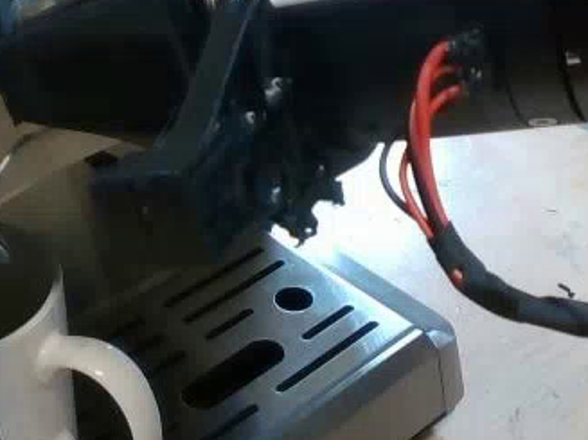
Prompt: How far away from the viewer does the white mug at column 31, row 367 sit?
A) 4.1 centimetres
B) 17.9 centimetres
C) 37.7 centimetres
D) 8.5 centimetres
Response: C)

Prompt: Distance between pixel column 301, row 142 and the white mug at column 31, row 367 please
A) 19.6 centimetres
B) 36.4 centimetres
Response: A)

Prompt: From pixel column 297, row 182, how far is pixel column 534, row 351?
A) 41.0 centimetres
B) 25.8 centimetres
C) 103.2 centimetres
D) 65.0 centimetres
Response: A)

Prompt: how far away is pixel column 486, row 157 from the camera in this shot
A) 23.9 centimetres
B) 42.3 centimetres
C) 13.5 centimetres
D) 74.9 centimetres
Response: D)

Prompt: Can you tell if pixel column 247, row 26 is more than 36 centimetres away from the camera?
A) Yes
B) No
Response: B)

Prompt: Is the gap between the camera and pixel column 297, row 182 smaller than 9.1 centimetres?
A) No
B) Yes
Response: A)

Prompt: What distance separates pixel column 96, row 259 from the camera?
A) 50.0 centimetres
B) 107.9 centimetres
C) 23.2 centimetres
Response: A)

